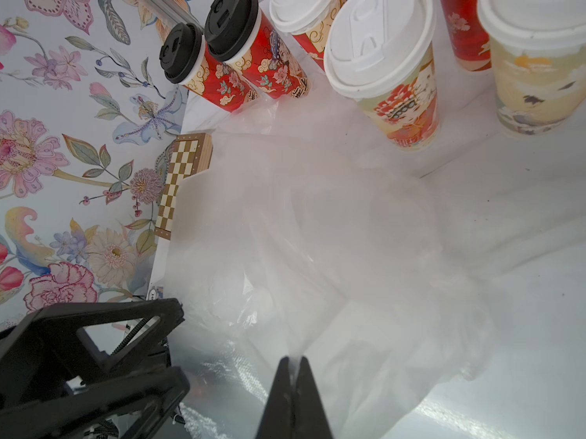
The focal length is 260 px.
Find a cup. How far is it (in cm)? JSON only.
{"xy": [380, 54], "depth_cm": 19.2}
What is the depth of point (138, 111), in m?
0.696
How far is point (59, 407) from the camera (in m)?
0.095
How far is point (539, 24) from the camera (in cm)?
15.2
